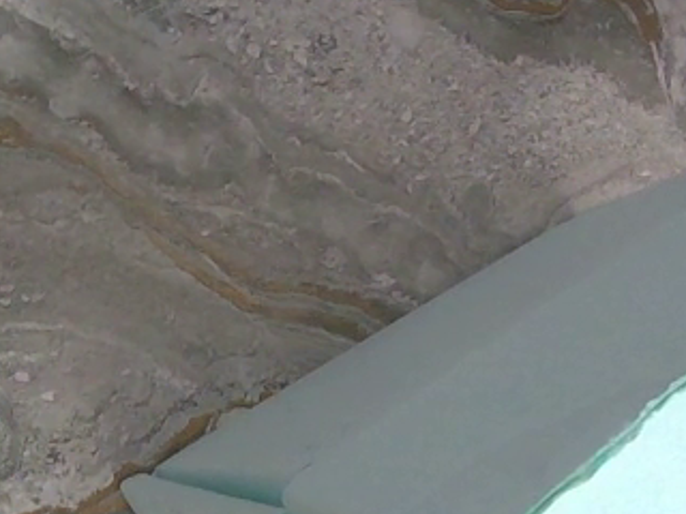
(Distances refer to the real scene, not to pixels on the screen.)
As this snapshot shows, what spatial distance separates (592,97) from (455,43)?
52mm

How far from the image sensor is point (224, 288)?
21.5cm

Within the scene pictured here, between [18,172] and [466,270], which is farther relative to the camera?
[466,270]

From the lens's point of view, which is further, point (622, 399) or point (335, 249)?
point (335, 249)

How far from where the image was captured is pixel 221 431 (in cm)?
19.7

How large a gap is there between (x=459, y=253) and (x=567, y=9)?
9.5cm

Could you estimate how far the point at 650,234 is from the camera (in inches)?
5.94

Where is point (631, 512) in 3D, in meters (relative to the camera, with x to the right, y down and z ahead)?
(0.044, 0.039, 0.120)

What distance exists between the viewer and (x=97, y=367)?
0.653 feet

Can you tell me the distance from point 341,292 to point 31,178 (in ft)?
0.260

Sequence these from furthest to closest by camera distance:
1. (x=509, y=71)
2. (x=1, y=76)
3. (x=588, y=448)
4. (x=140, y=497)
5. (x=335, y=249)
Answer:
(x=509, y=71)
(x=335, y=249)
(x=1, y=76)
(x=140, y=497)
(x=588, y=448)

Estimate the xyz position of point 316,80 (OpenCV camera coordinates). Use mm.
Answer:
(-7, -47, 237)

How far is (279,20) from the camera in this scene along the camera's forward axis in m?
0.236

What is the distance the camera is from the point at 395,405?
124 millimetres

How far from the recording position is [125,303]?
0.205 meters

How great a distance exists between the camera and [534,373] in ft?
0.383

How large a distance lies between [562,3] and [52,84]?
161mm

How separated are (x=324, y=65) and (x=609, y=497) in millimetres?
155

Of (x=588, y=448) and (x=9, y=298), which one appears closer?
(x=588, y=448)

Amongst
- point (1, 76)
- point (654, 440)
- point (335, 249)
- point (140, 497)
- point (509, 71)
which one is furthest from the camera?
point (509, 71)

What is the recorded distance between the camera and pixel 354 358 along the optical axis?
0.658 ft

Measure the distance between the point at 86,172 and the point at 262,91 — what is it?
0.051 meters

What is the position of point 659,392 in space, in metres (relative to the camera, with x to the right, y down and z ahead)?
(0.040, 0.017, 0.102)
